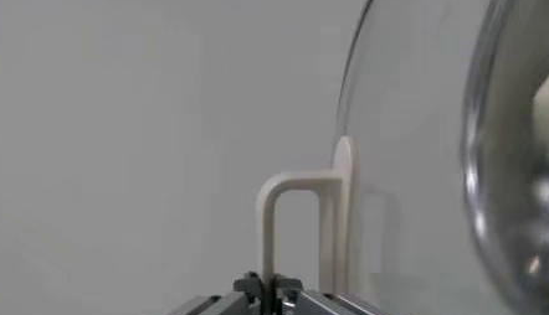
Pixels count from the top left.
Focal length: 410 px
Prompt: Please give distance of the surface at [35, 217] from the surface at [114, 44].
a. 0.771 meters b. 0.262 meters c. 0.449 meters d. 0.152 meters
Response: b. 0.262 meters

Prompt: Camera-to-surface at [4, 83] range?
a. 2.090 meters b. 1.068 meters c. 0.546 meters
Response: c. 0.546 meters

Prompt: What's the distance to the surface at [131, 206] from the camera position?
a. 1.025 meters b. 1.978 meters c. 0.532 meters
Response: c. 0.532 meters

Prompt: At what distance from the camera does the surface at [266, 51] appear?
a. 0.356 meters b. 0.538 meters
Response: b. 0.538 meters

